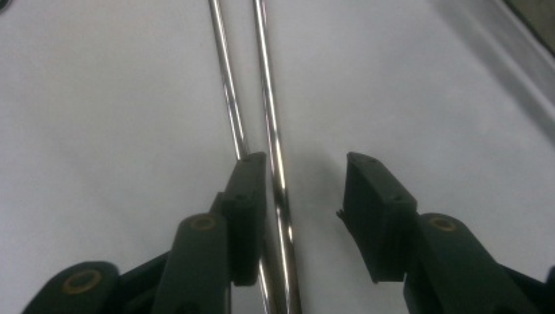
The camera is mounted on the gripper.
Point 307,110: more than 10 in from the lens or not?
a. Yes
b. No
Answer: b. No
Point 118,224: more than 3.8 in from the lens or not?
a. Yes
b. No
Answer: a. Yes
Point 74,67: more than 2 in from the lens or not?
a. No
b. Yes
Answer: b. Yes
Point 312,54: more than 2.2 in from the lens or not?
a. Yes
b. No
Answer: a. Yes
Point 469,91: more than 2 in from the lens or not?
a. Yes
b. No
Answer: a. Yes
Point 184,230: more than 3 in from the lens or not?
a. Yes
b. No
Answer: b. No
